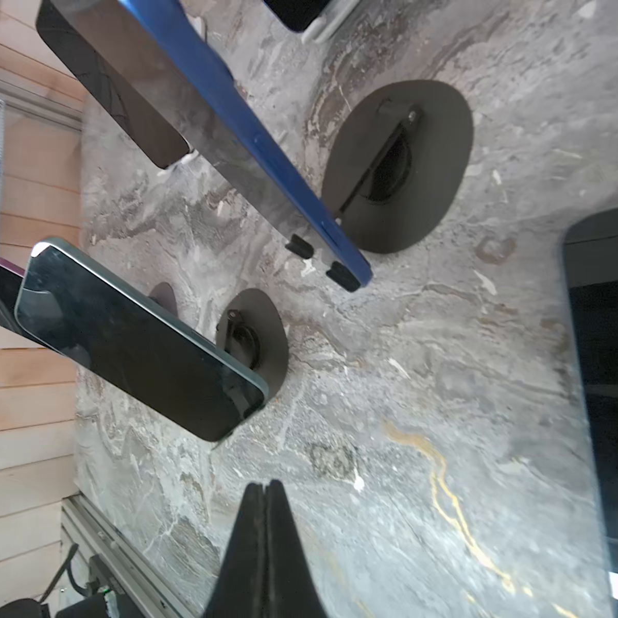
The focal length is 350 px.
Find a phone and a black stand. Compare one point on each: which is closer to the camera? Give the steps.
Phone: at (88, 316), depth ≈ 19.1 cm
Black stand: at (250, 338), depth ≈ 25.6 cm
Compare the depths: 19.1 < 25.6
Closer: phone
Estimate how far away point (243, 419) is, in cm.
21.2
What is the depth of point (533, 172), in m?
0.138
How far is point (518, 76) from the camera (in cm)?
14.4
